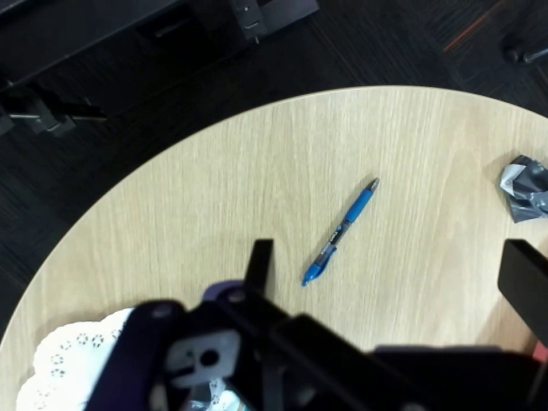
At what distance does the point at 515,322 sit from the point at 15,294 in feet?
4.049

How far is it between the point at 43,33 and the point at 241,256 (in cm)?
25.9

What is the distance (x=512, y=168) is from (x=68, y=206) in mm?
1083

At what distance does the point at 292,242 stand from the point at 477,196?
0.210 m

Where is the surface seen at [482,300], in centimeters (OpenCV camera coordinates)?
(24.3, 11.1, 47.2)

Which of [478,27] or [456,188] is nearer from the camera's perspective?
[456,188]

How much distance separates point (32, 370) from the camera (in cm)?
47.0

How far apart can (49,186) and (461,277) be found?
1053 millimetres

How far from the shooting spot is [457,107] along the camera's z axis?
423 millimetres

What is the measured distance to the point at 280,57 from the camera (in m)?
1.115

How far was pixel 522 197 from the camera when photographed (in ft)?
1.407

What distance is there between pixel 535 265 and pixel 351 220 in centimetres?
30.3

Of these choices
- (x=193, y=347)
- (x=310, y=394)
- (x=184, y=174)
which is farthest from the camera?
(x=184, y=174)

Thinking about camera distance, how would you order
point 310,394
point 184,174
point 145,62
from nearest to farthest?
point 310,394 < point 184,174 < point 145,62

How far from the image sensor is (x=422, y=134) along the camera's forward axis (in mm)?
429

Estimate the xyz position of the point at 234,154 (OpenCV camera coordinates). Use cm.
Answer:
(-3.9, -5.1, 42.8)

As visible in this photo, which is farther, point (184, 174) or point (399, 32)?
point (399, 32)

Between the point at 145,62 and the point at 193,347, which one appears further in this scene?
the point at 145,62

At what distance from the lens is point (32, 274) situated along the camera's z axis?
47.22 inches

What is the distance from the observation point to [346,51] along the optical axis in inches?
44.19

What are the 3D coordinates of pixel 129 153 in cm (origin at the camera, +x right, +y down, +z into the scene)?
(-37.7, -13.8, 114.0)

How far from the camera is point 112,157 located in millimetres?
1138

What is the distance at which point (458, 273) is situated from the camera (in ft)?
1.524
